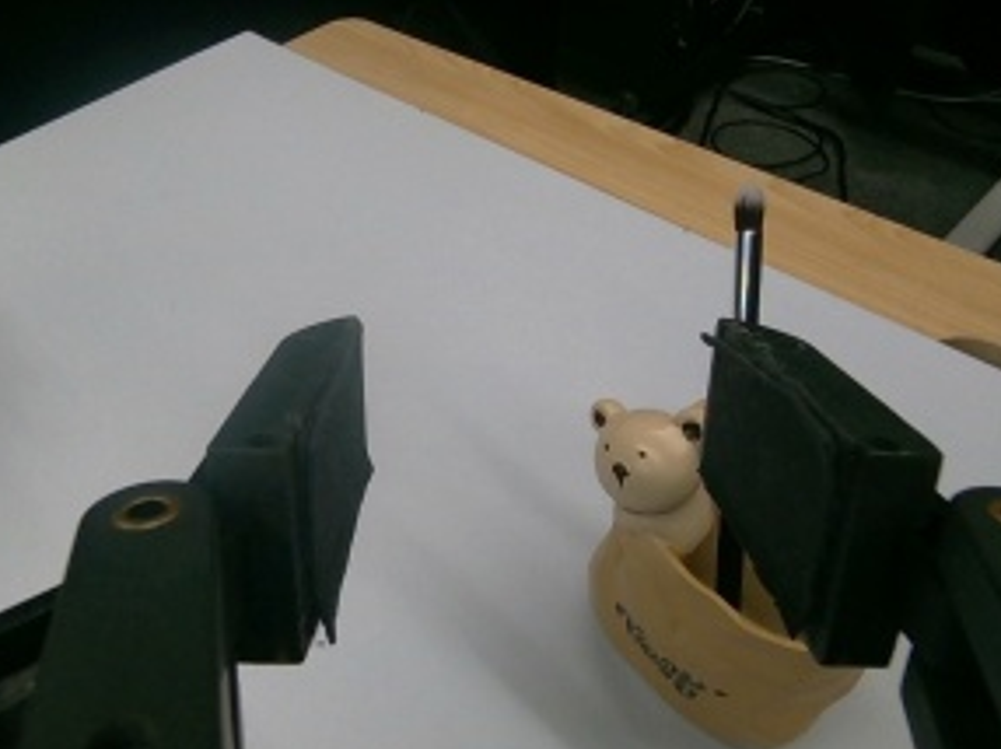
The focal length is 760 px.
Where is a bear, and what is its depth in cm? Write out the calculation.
Pixel: (649, 442)
Endpoints: (650, 410), (659, 536)
Apparent size = sqrt((659 - 650)^2 + (536 - 410)^2) = 126 px
True size ≈ 3.2 cm
Depth = focal length * true size / apparent size = 760 * 3.2 / 126 = 19.3 cm
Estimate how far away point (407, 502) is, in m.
0.298
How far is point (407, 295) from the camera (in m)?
0.380
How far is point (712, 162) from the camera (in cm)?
47.4
